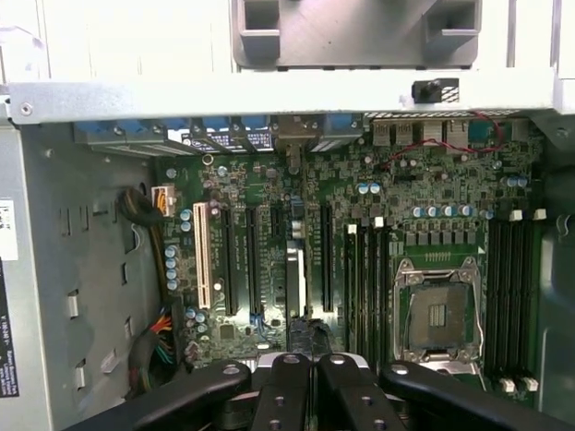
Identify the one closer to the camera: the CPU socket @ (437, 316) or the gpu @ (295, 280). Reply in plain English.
For the CPU socket @ (437, 316) versus the gpu @ (295, 280), closer to the camera is the gpu.
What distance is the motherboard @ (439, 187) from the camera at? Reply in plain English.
The camera sees the motherboard @ (439, 187) at a depth of 30.2 cm.
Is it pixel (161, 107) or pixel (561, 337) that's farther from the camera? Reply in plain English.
Of pixel (161, 107) and pixel (561, 337), the more distant from the viewpoint is pixel (561, 337).
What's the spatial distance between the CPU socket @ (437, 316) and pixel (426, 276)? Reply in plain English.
The vector from the CPU socket @ (437, 316) to pixel (426, 276) has a length of 3.7 cm.
